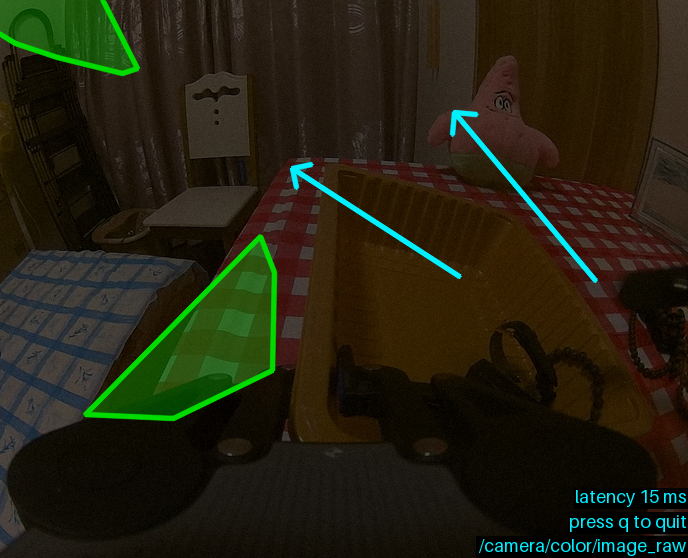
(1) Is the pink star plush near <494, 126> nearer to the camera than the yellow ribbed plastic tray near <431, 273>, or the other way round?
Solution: yellow ribbed plastic tray
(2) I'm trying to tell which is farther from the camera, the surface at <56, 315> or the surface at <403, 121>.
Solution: surface at <403, 121>
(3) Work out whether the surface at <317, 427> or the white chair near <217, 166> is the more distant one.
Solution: white chair near <217, 166>
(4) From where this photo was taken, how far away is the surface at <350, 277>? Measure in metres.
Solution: 0.273
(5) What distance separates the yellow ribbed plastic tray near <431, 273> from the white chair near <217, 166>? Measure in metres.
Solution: 1.427
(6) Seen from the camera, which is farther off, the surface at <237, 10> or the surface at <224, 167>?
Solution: surface at <224, 167>
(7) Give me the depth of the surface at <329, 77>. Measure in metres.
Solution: 1.259
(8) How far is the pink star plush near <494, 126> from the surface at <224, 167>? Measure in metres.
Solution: 1.310
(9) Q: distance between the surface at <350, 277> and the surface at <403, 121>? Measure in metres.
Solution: 1.265
